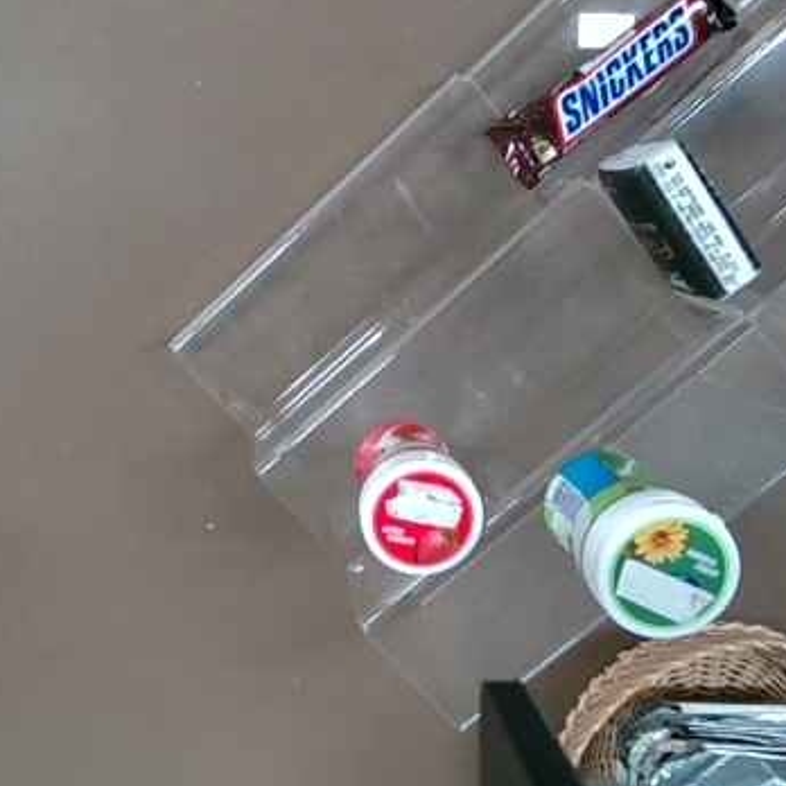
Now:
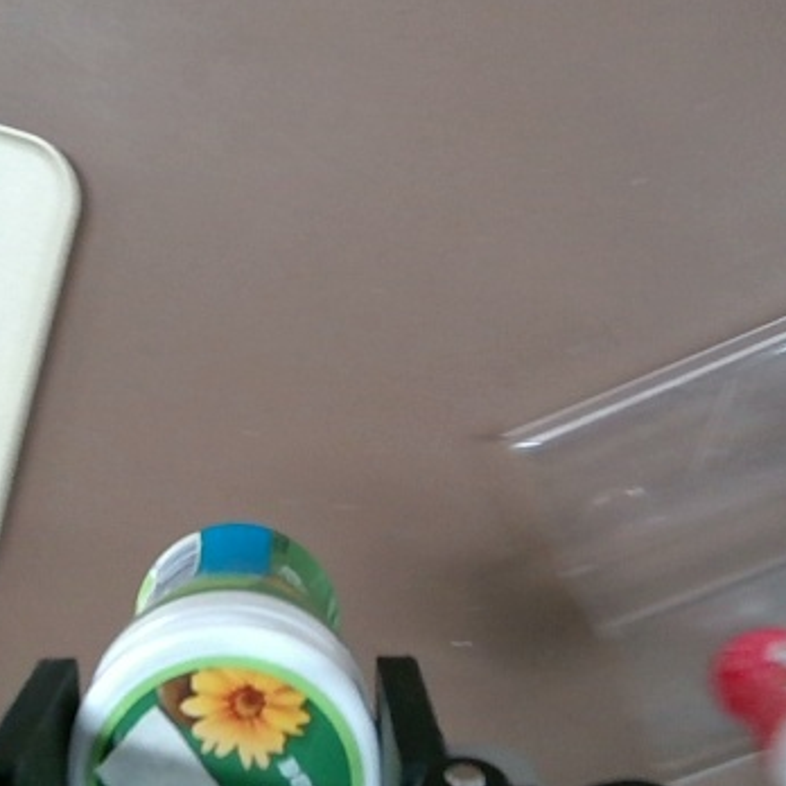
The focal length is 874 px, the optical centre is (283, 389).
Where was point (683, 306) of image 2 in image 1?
[278, 174]
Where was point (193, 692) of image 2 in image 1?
out of view
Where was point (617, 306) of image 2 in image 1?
[223, 194]
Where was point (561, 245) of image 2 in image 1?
[155, 158]
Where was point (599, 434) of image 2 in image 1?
[252, 308]
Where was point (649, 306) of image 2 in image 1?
[249, 184]
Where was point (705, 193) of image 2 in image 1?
[258, 71]
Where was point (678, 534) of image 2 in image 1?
[352, 370]
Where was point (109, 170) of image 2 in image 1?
out of view
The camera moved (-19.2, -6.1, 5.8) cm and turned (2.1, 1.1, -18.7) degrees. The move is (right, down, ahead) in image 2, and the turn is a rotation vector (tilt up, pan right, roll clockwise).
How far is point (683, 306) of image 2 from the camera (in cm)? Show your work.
Match in image 1: (278, 174)
Lens distortion: small
Without the rotation = (278, 174) rotated by (-2.1, -1.1, 18.7) degrees = (325, 214)
Parallax in x = 325 - 683 = -358 px
Pixels from centre = 325 - 283 = 42 px
Depth = (focal length × move right - pixels from centre × move ahead) / parallax = (874 × (-19.2) - 42 × 5.8) / (-358) = (-16780.8 - 243.6) / (-358) = -17024.4 / (-358) = 47.6 cm
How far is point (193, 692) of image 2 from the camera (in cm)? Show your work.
Match in image 1: out of view, so can't triangulate
Depth ≈ 14.0 cm
